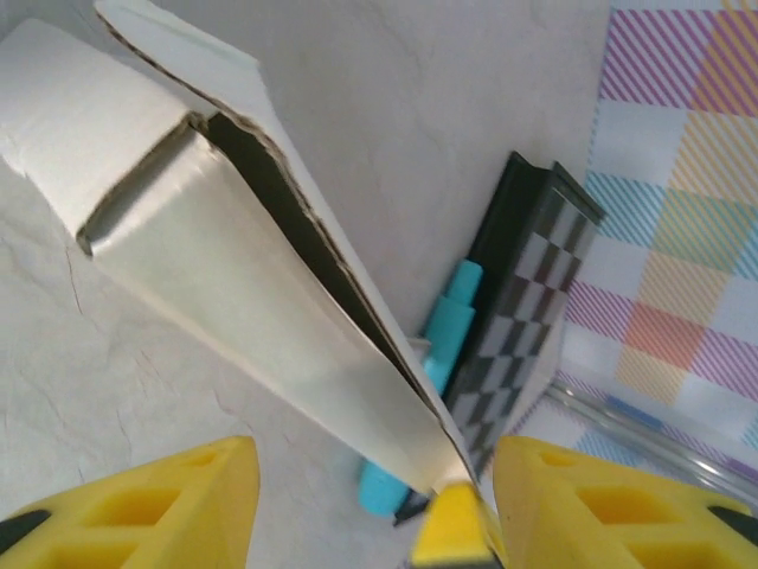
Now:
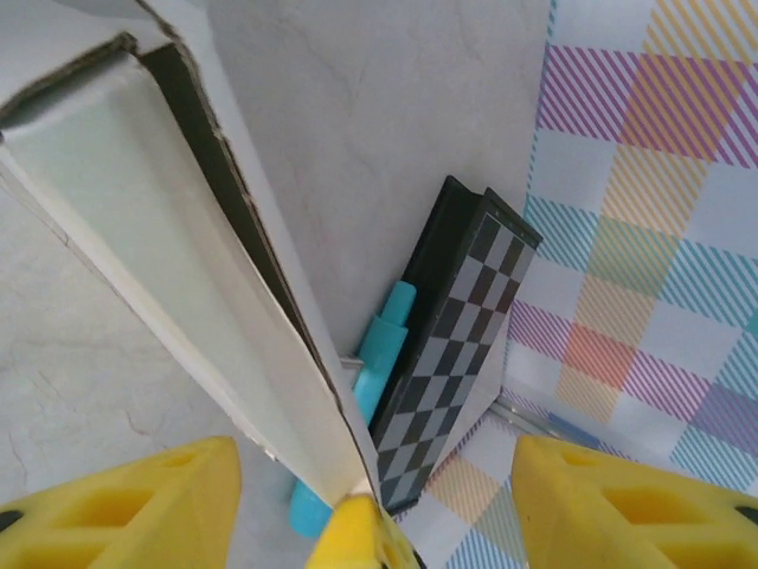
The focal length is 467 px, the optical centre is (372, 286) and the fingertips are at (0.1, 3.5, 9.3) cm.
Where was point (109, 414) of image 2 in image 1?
[200, 393]
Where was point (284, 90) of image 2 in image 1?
[361, 68]
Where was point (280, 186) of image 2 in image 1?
[354, 166]
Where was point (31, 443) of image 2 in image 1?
[135, 420]
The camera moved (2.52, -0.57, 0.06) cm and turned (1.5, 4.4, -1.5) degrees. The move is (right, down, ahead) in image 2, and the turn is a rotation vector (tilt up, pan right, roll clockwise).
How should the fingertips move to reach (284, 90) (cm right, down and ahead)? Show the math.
Same point in image 1: (361, 68)
Lens distortion: small
With the camera's turn undone = (361, 68) rotated by (-1.5, -4.4, 1.5) degrees = (331, 81)
Disparity in x = 331 - 284 = 47 px
Pixels from centre = 331 - 372 = -41 px
Depth = (focal length * move right - pixels from centre * move ahead) / disparity = (467 * 2.52 - (-41) * 0.06) / 47 = (1176.84 - (-2.46)) / 47 = 1179.3 / 47 = 25.1 cm
Right of the camera = (x - centre x) * depth / focal length = (284 - 372) * 25.1 / 467 = -4.7 cm
Down from the camera = (y - centre y) * depth / focal length = (90 - 286) * 25.1 / 467 = -10.5 cm
Offset = (right, down, depth) - fingertips = (-4.7, -10.5, 25.1) - (0.1, 3.5, 9.3) = (-4.8, -14.0, 15.8) cm
Between the fingers? no
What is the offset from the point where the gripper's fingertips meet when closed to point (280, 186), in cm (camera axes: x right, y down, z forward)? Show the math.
Same point in image 1: (354, 166)
Lens distortion: small
With the camera's turn undone = (354, 166) rotated by (-1.5, -4.4, 1.5) degrees = (321, 177)
Disparity in x = 321 - 280 = 41 px
Pixels from centre = 321 - 372 = -51 px
Depth = (focal length * move right - pixels from centre * move ahead) / disparity = (467 * 2.52 - (-51) * 0.06) / 41 = (1176.84 - (-3.06)) / 41 = 1179.9 / 41 = 28.8 cm
Right of the camera = (x - centre x) * depth / focal length = (280 - 372) * 28.8 / 467 = -5.7 cm
Down from the camera = (y - centre y) * depth / focal length = (186 - 286) * 28.8 / 467 = -6.2 cm
Offset = (right, down, depth) - fingertips = (-5.7, -6.2, 28.8) - (0.1, 3.5, 9.3) = (-5.8, -9.7, 19.5) cm
Between the fingers? no
